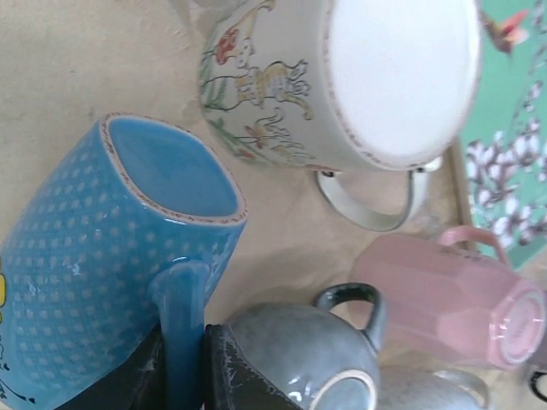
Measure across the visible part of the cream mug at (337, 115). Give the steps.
Real span ≈ 13.8 cm
Opposite edges: (203, 115), (466, 115)
Span in pixels = 466 - 203 = 263 px
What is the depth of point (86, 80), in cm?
23.8
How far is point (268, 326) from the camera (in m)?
0.267
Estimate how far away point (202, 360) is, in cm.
12.7
